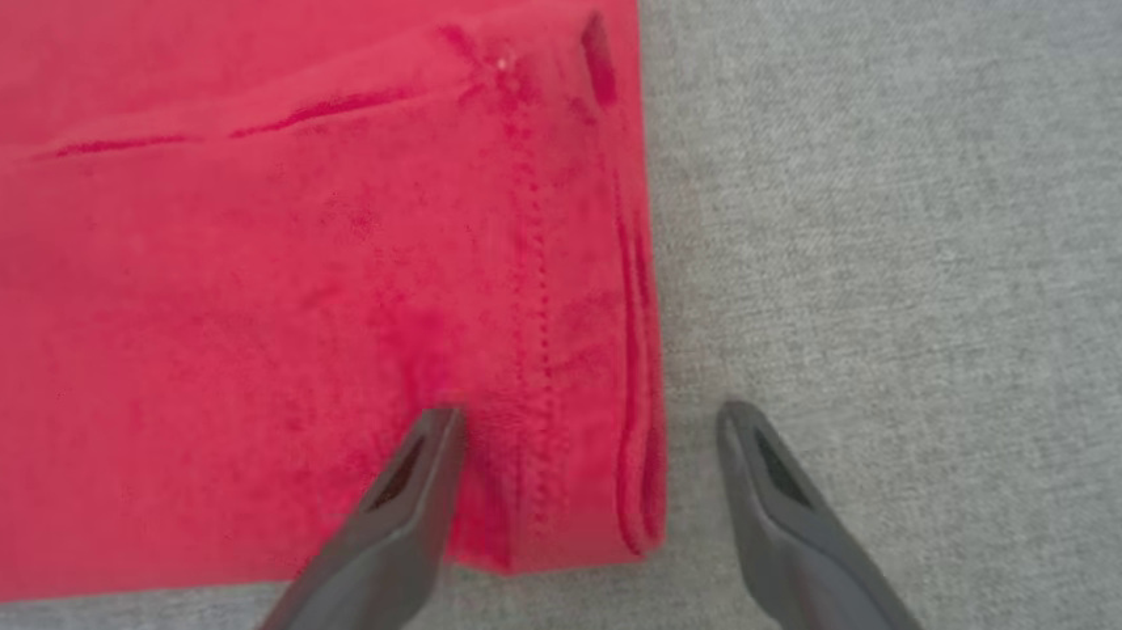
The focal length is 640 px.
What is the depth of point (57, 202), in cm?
10.8
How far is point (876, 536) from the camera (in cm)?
10.3
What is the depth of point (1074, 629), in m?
0.10
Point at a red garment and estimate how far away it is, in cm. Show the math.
Location: (130, 325)
Edges: (188, 107), (221, 582)
Size in pixels = √((221 − 188)² + (582 − 107)²) = 476 px
Real size ≈ 8.4 cm
Depth = focal length × real size ÷ size in pixels = 640 × 8.4 ÷ 476 = 11.3 cm
